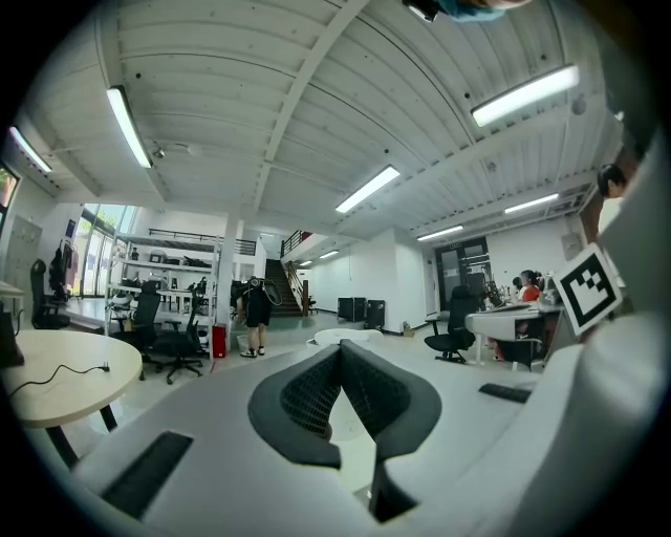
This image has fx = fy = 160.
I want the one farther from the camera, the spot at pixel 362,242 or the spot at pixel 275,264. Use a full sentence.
Of the spot at pixel 362,242 and the spot at pixel 275,264, the more remote from the camera is the spot at pixel 275,264.
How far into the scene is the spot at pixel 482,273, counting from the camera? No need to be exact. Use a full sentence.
The spot at pixel 482,273 lies at roughly 12 ft from the camera.
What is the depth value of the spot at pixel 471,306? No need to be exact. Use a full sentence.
Along the camera's viewing axis, the spot at pixel 471,306 is 5 ft out.
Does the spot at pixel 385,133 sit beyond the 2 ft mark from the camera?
yes
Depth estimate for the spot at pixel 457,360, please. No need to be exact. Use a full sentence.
Looking through the camera, the spot at pixel 457,360 is about 5 ft away.
